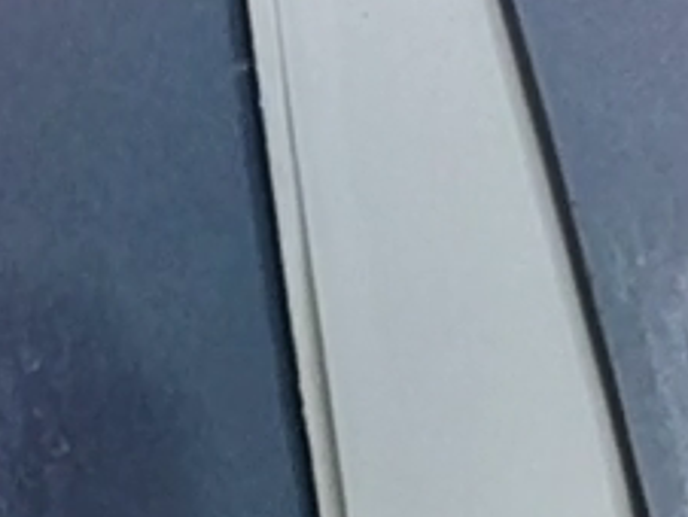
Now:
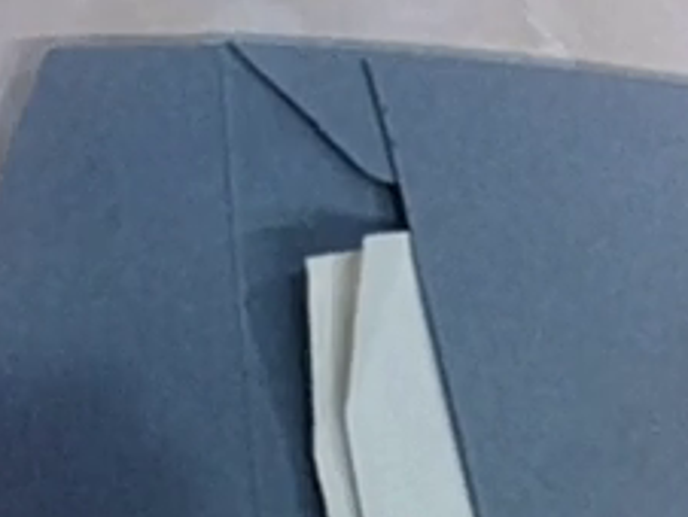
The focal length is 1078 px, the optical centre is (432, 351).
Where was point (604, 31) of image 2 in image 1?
out of view
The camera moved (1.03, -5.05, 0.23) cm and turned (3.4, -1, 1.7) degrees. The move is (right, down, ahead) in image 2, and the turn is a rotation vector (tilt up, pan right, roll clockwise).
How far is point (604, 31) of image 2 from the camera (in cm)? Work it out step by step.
Match in image 1: out of view, so can't triangulate
Depth ≈ 13.5 cm
